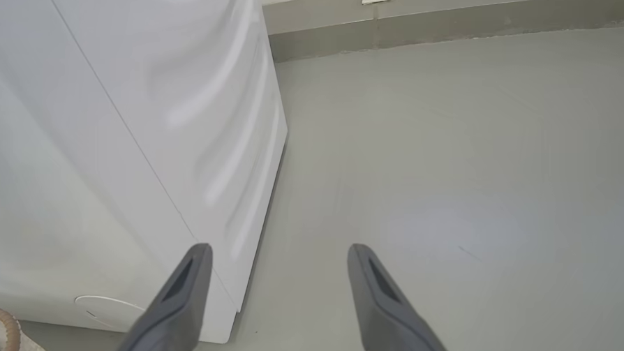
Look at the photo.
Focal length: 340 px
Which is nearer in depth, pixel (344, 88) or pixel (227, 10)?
pixel (227, 10)
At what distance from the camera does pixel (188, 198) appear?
about 295 mm
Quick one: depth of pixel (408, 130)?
about 634 mm
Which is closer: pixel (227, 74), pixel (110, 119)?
pixel (110, 119)
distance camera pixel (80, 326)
about 425 mm
